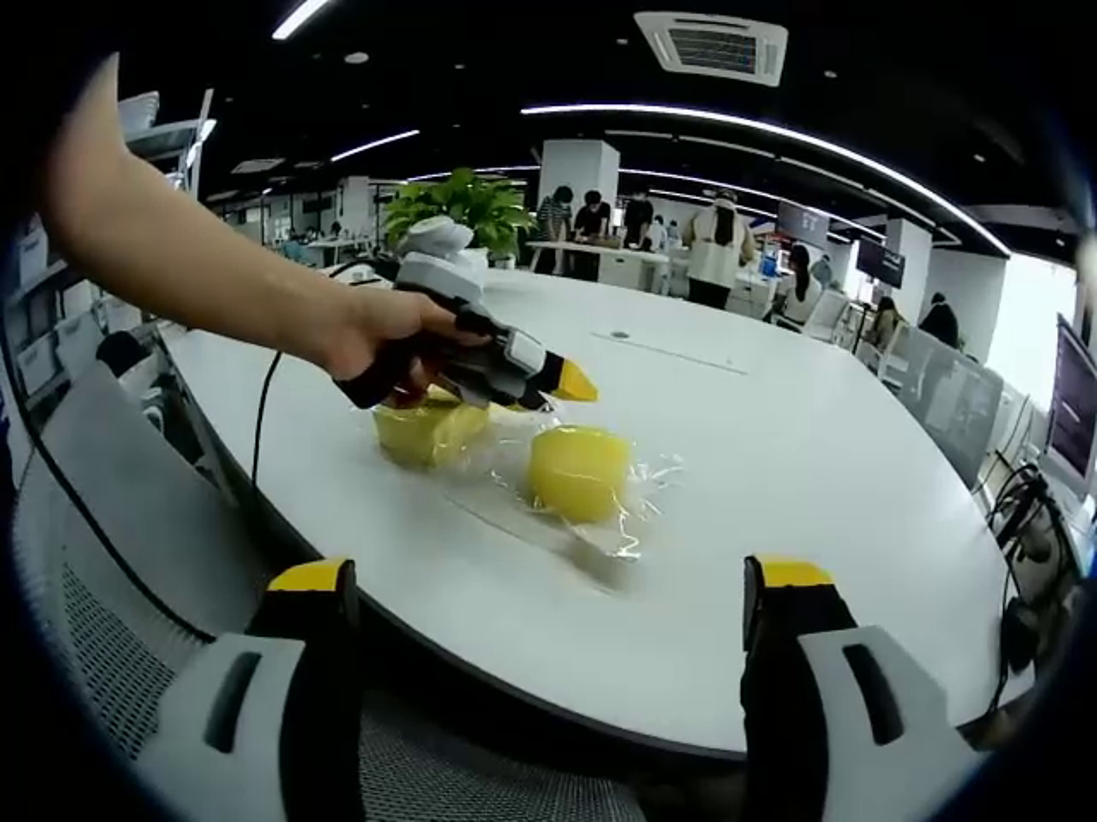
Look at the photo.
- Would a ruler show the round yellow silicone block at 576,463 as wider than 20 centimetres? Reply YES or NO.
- NO.
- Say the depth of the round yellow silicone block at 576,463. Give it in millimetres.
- ~258 millimetres.
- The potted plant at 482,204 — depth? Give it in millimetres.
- ~737 millimetres.
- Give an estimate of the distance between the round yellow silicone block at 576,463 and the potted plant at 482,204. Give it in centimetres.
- ~72.0 centimetres.
